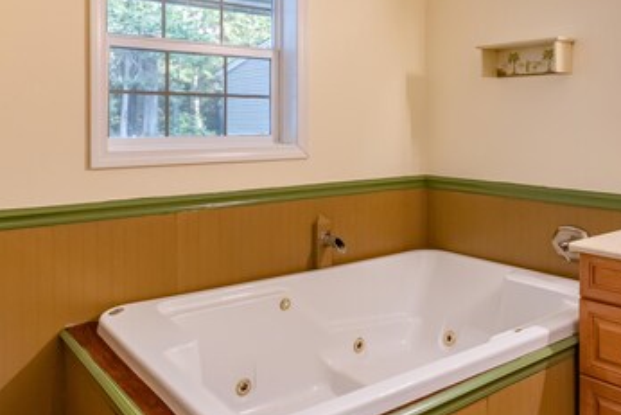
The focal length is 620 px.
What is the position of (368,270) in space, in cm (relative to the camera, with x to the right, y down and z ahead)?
(29, 30, 298)

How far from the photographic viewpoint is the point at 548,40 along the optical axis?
2.50 meters

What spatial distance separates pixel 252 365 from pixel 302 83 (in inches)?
49.8

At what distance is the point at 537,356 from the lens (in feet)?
6.33

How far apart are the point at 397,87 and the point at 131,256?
5.19 ft

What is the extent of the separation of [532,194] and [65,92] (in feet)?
6.48

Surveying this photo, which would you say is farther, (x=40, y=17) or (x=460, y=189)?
(x=460, y=189)

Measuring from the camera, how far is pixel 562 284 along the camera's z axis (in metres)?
2.48

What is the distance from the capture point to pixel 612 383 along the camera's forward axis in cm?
194

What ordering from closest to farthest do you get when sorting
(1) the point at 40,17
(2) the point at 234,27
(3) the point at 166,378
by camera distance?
(3) the point at 166,378
(1) the point at 40,17
(2) the point at 234,27

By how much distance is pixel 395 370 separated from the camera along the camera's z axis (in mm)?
2712

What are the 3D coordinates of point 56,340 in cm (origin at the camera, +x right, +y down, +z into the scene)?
(-89, 47, 239)

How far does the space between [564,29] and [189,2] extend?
1638 millimetres

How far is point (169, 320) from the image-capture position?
231 centimetres

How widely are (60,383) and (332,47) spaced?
5.95 ft

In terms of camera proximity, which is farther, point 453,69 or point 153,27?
point 453,69

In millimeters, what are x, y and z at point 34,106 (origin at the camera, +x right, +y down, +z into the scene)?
(-943, -355, 2293)

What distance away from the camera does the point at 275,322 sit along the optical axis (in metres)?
2.62

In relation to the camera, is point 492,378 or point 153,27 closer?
point 492,378

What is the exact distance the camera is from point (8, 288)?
2.29m

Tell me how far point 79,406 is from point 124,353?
34cm

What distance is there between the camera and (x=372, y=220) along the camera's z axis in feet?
10.4

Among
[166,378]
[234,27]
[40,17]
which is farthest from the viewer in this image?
[234,27]
